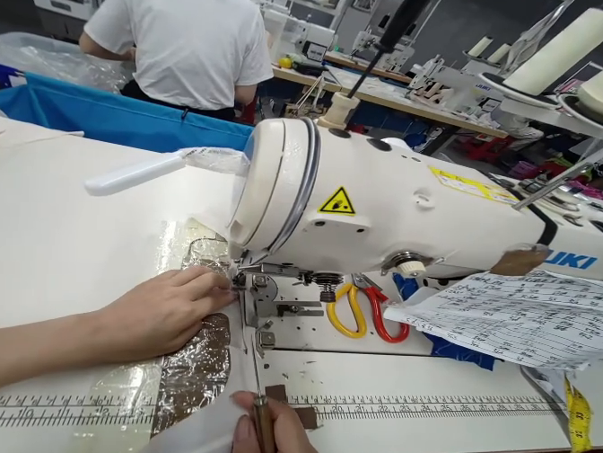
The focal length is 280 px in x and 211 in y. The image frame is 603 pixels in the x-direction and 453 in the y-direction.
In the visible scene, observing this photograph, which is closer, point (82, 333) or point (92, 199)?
point (82, 333)

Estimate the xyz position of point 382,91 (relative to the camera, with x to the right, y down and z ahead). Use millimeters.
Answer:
(384, -887, 1552)

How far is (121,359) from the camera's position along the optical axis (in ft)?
0.67

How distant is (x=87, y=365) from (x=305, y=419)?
0.20 meters

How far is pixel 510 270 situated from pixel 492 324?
0.394 feet

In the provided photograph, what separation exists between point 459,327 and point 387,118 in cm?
196.5

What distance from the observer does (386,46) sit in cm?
15.3

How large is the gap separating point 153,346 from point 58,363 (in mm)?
66

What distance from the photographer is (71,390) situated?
0.19 metres

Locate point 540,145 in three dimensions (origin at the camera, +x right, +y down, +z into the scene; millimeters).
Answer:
(2797, -1257, 3974)

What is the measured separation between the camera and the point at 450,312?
28.4cm

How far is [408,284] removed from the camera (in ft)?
1.44

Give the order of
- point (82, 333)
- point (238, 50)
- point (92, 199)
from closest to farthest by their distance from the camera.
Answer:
point (82, 333) → point (92, 199) → point (238, 50)

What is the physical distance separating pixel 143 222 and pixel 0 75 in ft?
2.15

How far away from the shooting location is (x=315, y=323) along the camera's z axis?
13.14 inches

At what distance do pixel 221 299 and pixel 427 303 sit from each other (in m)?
0.20

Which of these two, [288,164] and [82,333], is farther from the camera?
[82,333]

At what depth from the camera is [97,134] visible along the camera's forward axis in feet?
2.15

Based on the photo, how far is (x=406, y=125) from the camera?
1.92m

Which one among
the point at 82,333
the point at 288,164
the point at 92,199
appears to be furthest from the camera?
the point at 92,199

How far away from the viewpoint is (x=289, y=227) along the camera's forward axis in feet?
0.52

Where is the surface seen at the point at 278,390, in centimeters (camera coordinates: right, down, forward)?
(-2.3, 20.5, 25.5)
